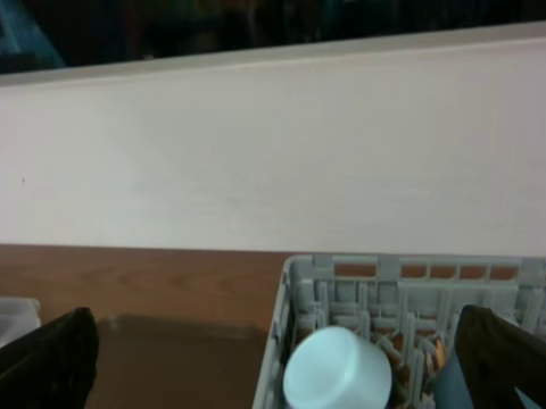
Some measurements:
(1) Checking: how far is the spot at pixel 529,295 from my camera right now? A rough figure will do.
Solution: 0.52 meters.
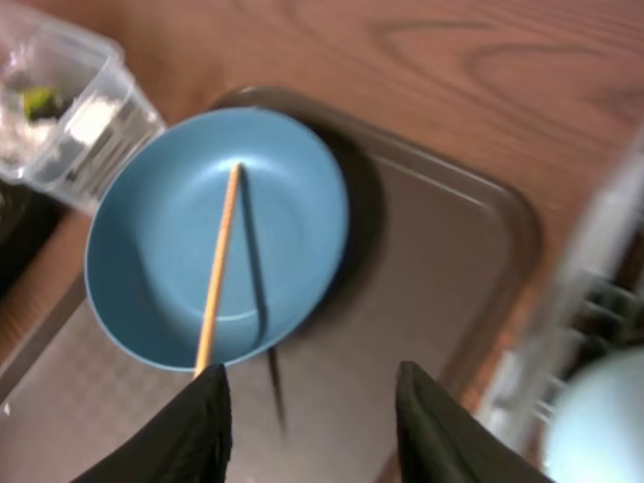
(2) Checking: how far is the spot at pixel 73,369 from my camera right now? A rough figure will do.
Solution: 0.34 meters.
